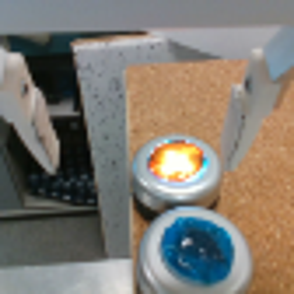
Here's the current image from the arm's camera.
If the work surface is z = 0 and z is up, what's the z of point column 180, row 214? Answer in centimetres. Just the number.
4.0
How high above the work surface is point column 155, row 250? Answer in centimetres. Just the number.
4.0
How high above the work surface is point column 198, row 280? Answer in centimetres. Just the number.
4.1
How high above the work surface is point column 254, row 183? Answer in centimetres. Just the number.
0.0
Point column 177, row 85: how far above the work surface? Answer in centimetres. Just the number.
0.0
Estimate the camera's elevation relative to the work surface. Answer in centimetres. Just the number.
22.9
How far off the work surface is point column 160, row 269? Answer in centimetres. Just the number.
4.0
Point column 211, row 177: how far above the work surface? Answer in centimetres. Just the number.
3.6
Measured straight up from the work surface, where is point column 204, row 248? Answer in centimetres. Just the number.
4.4
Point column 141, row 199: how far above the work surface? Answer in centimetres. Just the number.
2.2
